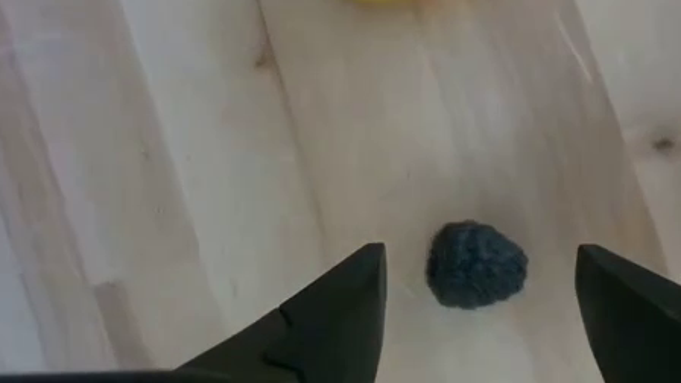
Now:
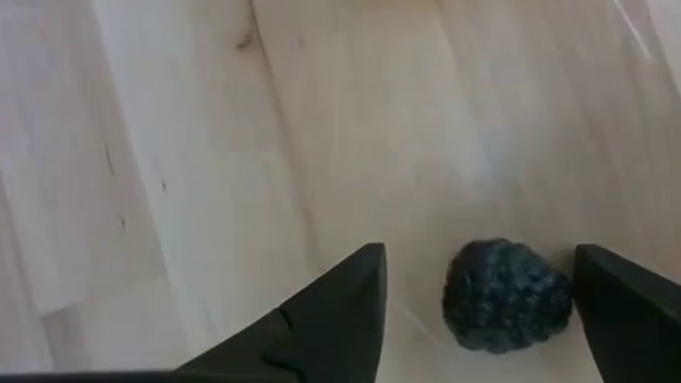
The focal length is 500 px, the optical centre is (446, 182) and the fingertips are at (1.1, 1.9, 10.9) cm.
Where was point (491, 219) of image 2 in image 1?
[462, 204]
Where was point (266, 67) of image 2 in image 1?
[280, 84]
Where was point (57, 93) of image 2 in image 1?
[104, 103]
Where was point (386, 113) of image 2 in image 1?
[380, 121]
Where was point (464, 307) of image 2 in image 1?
[442, 275]
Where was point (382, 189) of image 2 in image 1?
[378, 183]
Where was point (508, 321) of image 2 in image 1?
[476, 284]
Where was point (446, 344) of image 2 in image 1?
[428, 303]
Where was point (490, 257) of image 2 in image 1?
[461, 235]
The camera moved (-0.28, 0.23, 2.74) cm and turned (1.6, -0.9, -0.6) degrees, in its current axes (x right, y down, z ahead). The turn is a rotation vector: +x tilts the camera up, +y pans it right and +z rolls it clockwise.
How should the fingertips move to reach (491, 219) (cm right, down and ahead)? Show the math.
Same point in image 1: (462, 204)
Lens distortion: small, but the parallax is too slight for a reliable depth
Depth ≈ 11.0 cm
Right of the camera = (x - centre x) * depth / focal length = (491 - 446) * 11.0 / 500 = 1.0 cm
Down from the camera = (y - centre y) * depth / focal length = (219 - 182) * 11.0 / 500 = 0.8 cm
Offset = (right, down, depth) - fingertips = (1.0, 0.8, 11.0) - (1.1, 1.9, 10.9) = (-0.1, -1.1, 0.1) cm
Between the fingers? yes
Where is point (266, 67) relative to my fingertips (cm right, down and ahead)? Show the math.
Same point in image 1: (280, 84)
Lens distortion: small
Without the rotation = (280, 84) rotated by (-1.6, 0.9, 0.6) degrees = (290, 97)
Disparity in y = 97 - 67 = 30 px
Pixels from centre = 97 - 182 = -85 px
Depth = (focal length * move down - pixels from centre * move ahead) / disparity = (500 * 0.23 - (-85) * 2.74) / 30 = (115 - (-232.9)) / 30 = 347.9 / 30 = 11.6 cm
Right of the camera = (x - centre x) * depth / focal length = (266 - 446) * 11.6 / 500 = -4.2 cm
Down from the camera = (y - centre y) * depth / focal length = (67 - 182) * 11.6 / 500 = -2.7 cm
Offset = (right, down, depth) - fingertips = (-4.2, -2.7, 11.6) - (1.1, 1.9, 10.9) = (-5.3, -4.6, 0.7) cm
Between the fingers? no
